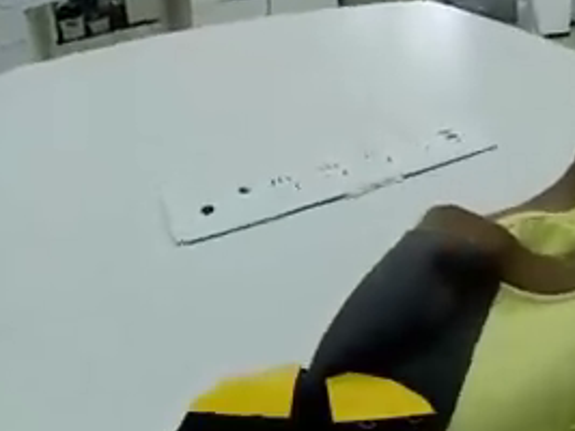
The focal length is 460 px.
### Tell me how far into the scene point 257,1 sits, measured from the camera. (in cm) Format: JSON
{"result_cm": 202.3}

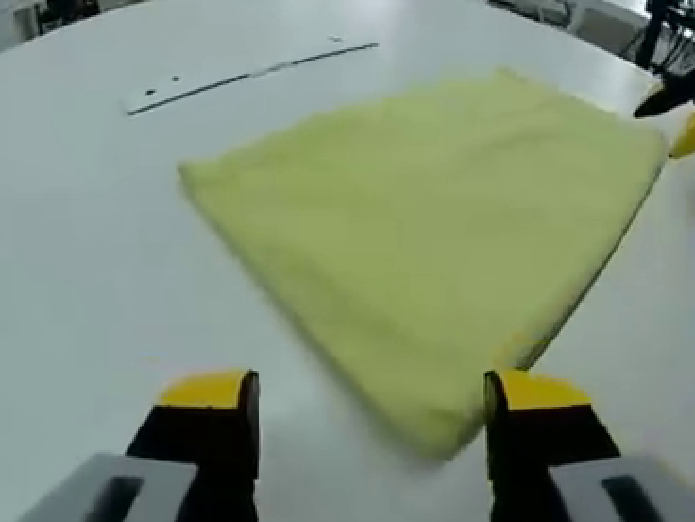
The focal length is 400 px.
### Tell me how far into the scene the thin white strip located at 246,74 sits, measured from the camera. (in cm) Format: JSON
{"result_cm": 34.5}

